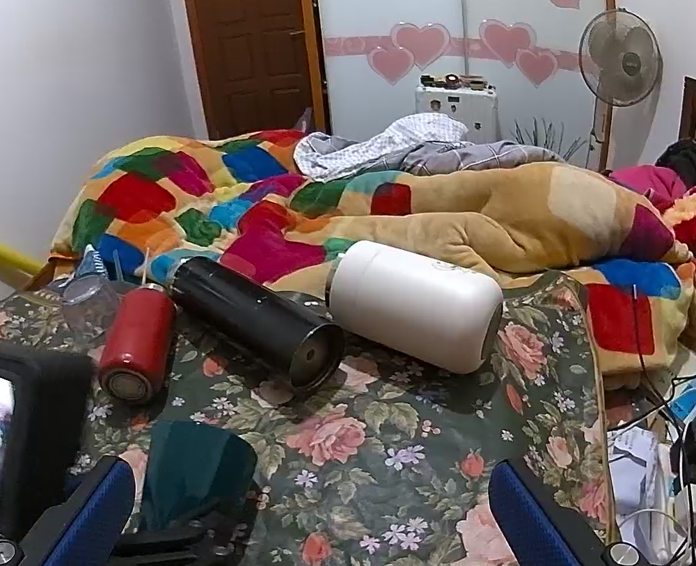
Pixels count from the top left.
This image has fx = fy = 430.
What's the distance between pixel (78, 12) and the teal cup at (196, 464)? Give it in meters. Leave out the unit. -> 2.25
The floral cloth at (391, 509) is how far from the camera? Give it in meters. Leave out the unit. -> 0.26
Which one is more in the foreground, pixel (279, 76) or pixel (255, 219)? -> pixel (255, 219)
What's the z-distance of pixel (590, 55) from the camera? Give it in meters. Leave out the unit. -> 1.32
